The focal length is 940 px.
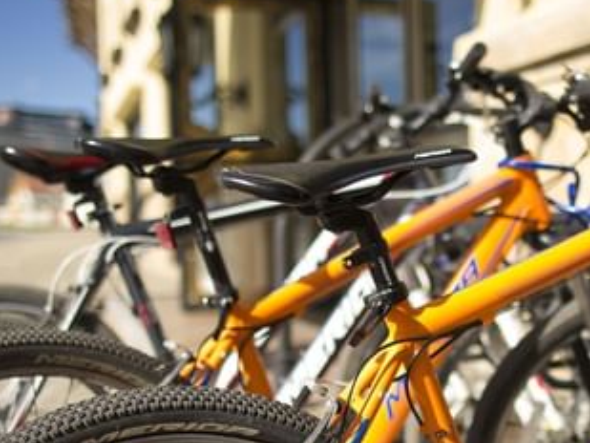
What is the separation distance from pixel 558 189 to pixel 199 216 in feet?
6.13

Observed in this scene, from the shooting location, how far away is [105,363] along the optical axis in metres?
1.97

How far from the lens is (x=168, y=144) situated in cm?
216

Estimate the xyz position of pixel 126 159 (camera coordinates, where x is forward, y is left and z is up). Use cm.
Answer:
(218, 37, 13)

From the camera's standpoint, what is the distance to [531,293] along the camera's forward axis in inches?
67.1

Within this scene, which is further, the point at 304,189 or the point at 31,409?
the point at 31,409

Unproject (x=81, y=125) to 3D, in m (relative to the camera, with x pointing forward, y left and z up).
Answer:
(3.95, 0.84, 0.37)

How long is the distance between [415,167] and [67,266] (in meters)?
1.29

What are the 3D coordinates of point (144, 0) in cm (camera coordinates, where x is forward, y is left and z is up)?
(1719, 253, 374)

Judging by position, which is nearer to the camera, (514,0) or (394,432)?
(394,432)

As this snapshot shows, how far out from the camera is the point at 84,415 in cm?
144

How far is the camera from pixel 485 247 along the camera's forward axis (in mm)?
2418

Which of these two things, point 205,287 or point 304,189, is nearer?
point 304,189

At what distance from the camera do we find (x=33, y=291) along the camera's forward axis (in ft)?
9.47

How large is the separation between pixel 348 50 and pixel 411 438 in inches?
199

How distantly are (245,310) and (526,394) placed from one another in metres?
0.95

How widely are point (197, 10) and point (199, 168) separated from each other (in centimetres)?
721

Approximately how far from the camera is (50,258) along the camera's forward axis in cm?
1730

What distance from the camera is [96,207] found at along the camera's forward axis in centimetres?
261

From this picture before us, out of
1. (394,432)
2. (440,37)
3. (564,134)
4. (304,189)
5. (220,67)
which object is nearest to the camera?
(304,189)

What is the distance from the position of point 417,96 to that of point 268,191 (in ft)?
14.2

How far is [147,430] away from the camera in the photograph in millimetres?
1466

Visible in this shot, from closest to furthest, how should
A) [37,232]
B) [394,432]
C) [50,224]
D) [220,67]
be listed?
1. [394,432]
2. [220,67]
3. [37,232]
4. [50,224]
